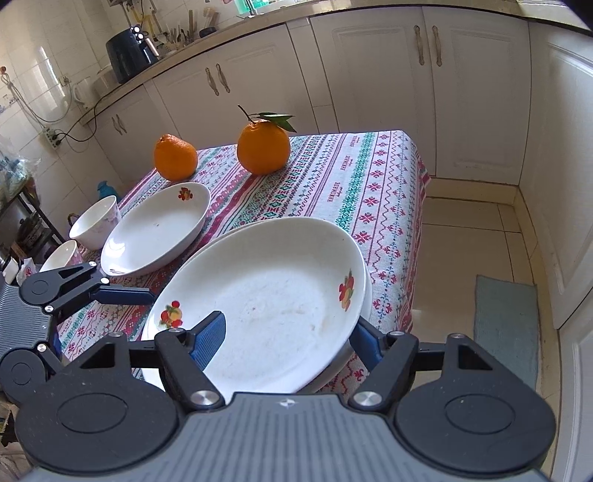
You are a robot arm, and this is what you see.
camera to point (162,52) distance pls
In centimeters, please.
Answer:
Approximately 121.7cm.
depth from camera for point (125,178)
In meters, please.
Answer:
Approximately 1.777m.
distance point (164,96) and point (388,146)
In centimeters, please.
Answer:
Approximately 124.1cm.
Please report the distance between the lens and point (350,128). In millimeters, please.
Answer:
Approximately 972mm.
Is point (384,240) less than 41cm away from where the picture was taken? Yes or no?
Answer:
Yes.
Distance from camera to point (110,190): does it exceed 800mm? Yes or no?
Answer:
Yes.
